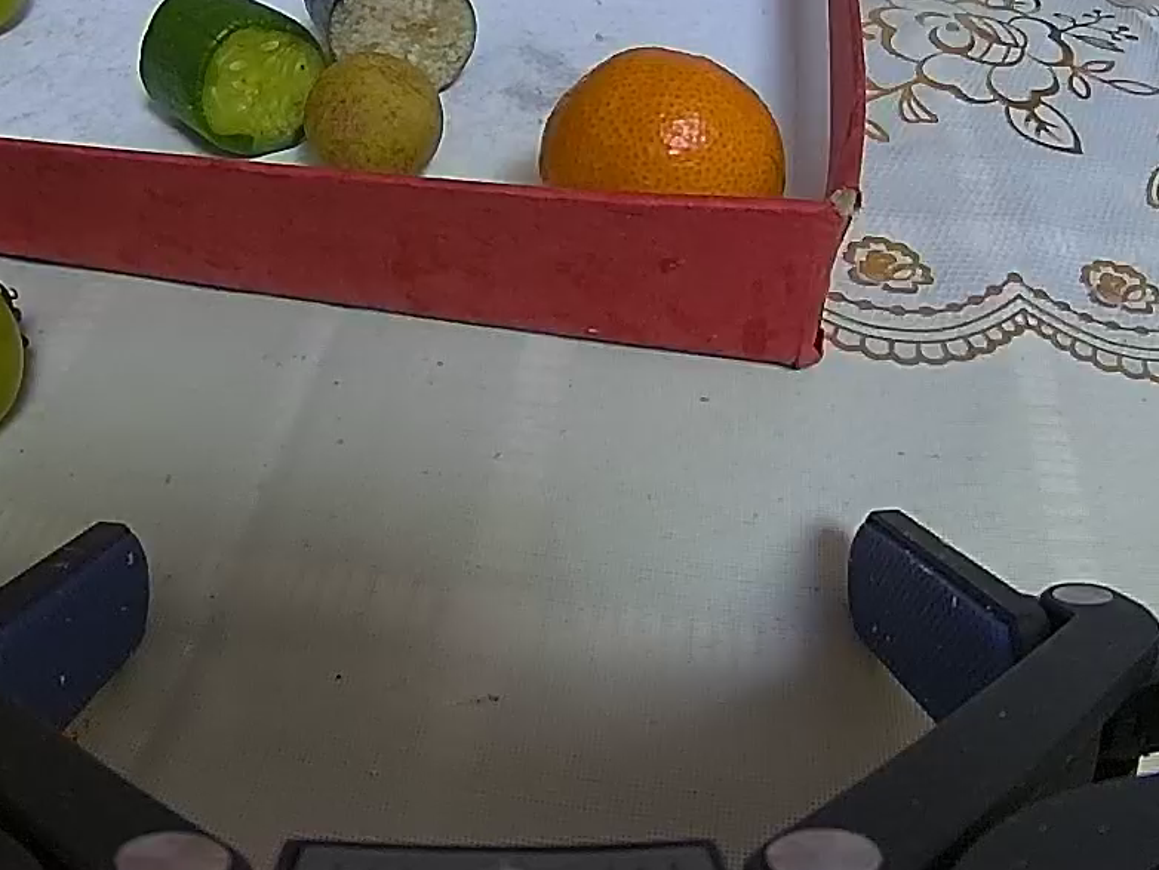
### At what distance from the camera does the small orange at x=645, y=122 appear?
0.183 m

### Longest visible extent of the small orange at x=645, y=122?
0.040 m

